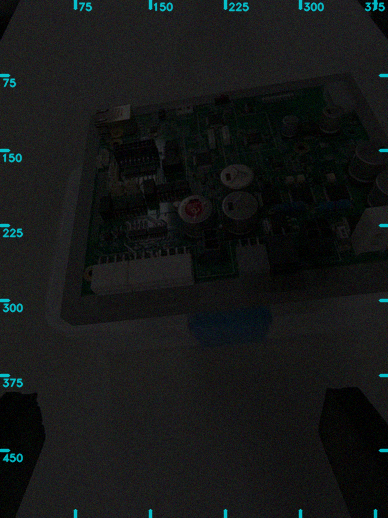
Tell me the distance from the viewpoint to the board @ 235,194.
0.163 m
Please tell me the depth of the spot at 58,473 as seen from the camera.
0.259 m
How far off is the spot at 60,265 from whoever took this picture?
0.227 m
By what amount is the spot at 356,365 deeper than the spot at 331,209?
0.103 m
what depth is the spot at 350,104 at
0.198 m
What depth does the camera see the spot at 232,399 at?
0.271 m
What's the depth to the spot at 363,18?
0.535 m
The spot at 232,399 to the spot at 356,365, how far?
0.111 m
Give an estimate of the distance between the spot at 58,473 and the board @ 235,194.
0.267 m
